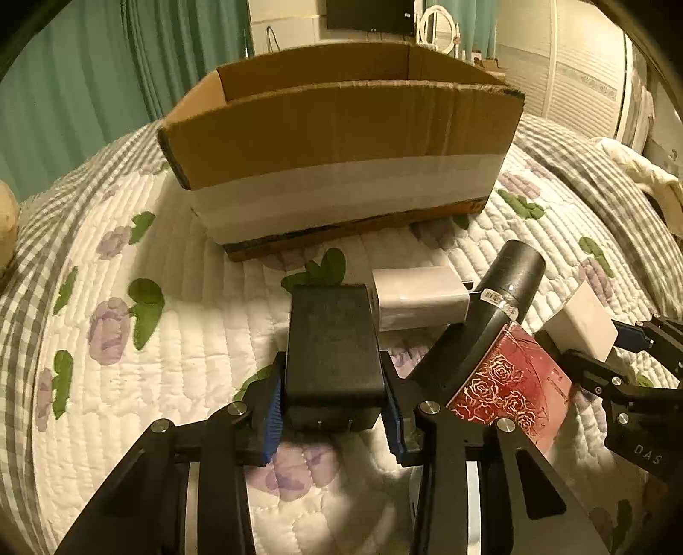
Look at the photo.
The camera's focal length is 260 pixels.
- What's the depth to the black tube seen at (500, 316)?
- 132 mm.
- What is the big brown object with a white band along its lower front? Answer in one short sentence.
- It is an open cardboard box.
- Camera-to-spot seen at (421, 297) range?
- 133 mm.
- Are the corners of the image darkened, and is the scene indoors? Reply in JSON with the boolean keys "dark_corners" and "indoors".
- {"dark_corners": true, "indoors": true}
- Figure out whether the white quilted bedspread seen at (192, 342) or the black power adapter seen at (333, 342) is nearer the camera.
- The black power adapter.
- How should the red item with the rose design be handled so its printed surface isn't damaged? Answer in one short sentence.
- Grip it lightly by its edges so the printed roses don't get scratched or creased.
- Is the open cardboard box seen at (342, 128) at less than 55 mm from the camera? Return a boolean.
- False
